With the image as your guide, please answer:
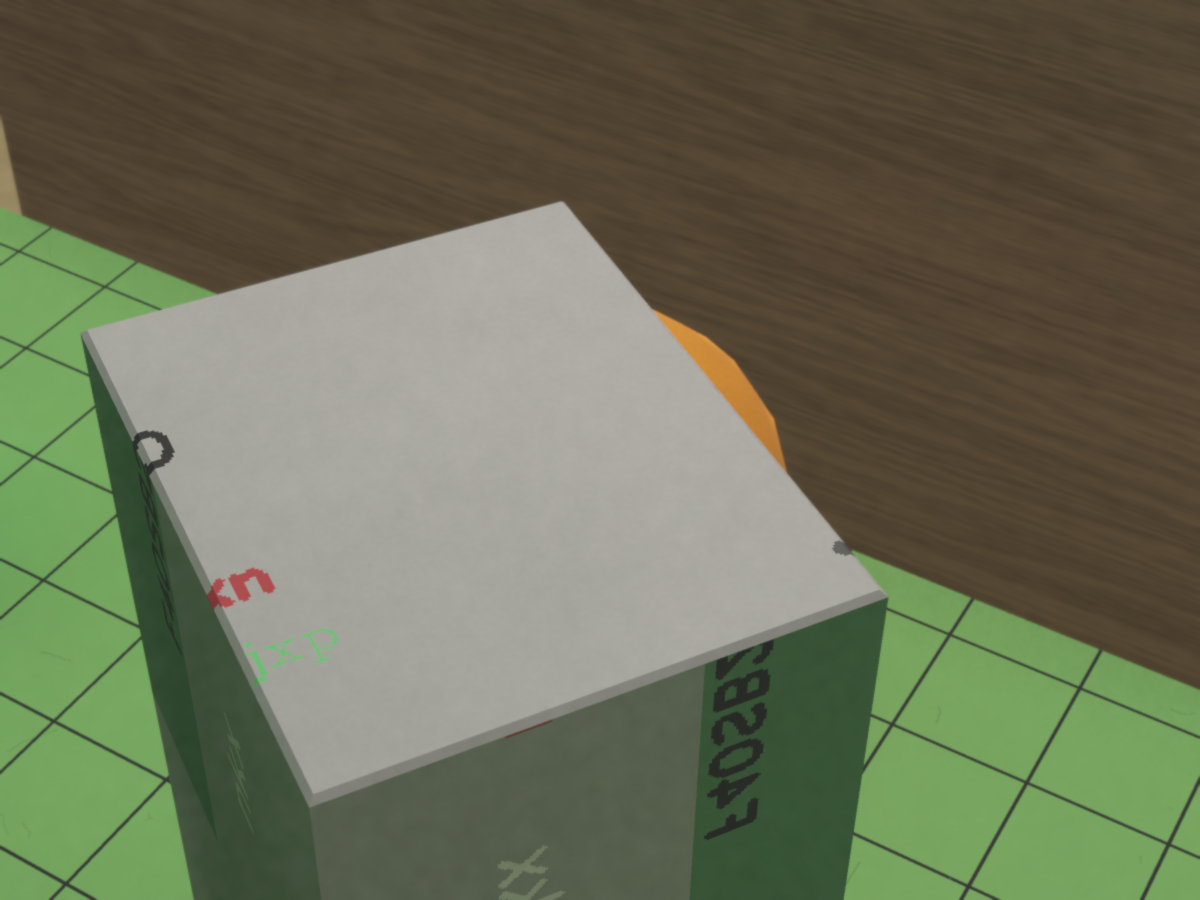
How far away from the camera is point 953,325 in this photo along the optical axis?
552mm

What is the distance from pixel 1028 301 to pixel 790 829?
0.311m

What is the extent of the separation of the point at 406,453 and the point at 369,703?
0.128 feet

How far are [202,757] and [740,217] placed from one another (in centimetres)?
32.7

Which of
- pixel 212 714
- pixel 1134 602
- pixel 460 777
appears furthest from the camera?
pixel 1134 602

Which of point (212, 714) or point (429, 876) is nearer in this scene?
point (429, 876)

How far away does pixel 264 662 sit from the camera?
8.62 inches

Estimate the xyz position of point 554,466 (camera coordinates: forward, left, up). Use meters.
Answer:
(0.243, 0.005, -0.002)

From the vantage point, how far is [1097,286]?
1.708ft

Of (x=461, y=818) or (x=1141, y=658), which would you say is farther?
(x=1141, y=658)

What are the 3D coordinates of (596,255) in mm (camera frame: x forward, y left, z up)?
(274, 0, 26)

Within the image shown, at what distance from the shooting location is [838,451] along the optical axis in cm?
60.2

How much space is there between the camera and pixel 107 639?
408mm

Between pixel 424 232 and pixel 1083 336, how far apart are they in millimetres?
213

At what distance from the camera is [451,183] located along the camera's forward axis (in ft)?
2.038

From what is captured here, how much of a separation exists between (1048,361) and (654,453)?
31.9 cm

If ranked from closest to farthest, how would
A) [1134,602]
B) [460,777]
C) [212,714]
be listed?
[460,777], [212,714], [1134,602]

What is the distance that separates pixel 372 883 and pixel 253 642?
0.029 m

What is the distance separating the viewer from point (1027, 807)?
38.0 cm

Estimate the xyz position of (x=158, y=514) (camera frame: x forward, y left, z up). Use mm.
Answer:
(244, 52, -8)

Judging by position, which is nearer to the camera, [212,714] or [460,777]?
[460,777]

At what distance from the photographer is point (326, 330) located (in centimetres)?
26.1

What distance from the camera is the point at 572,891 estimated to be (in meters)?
0.236
